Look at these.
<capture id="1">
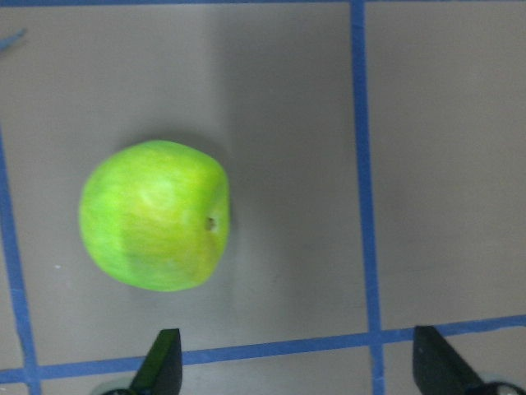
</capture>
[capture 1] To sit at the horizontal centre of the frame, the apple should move right.
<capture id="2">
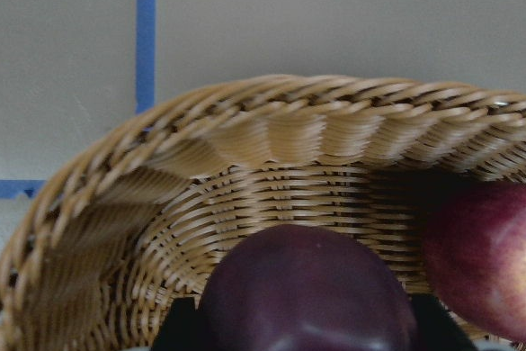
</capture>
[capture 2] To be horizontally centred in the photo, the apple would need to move left.
